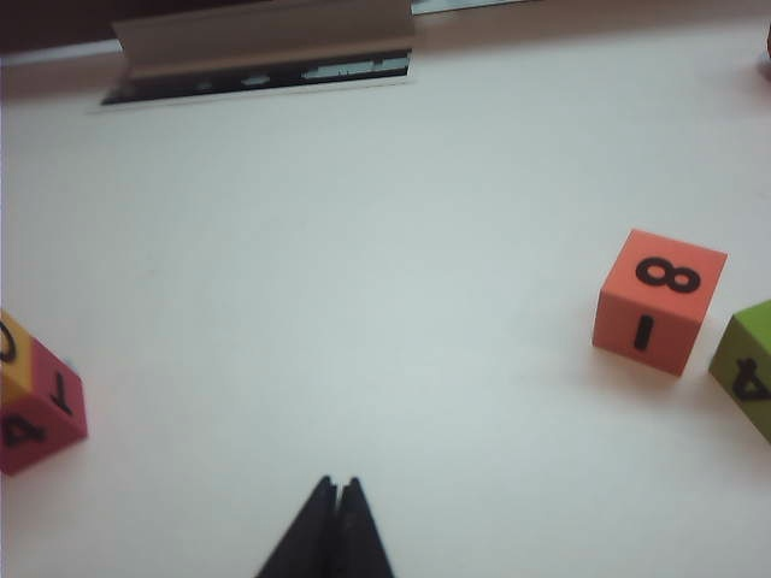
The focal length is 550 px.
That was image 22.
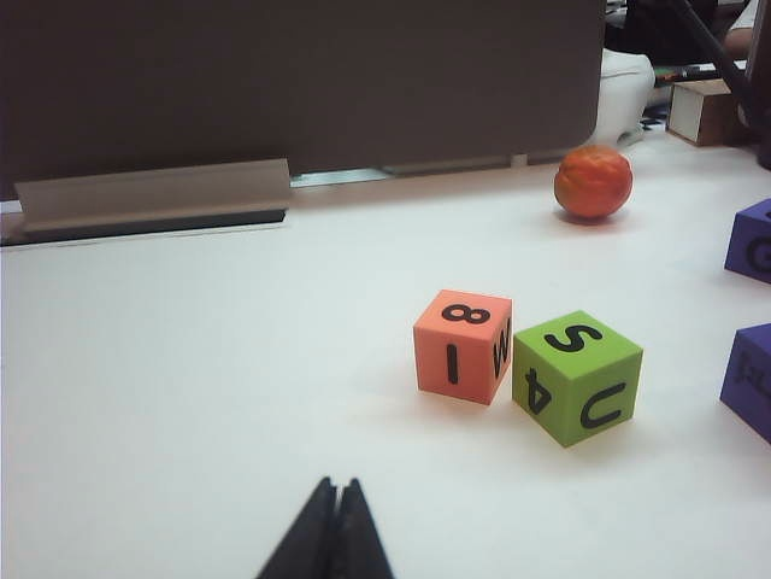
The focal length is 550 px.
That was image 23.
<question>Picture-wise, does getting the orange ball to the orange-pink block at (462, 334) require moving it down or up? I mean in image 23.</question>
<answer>down</answer>
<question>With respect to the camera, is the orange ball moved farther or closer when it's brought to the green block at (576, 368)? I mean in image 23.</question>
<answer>closer</answer>
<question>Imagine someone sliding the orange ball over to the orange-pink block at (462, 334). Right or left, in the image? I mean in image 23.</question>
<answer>left</answer>
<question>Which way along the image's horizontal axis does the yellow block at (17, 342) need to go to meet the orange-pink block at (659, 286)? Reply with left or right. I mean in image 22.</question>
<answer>right</answer>
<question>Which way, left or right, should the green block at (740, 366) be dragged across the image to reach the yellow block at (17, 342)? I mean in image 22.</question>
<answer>left</answer>
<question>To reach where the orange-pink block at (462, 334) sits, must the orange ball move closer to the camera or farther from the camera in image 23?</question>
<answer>closer</answer>
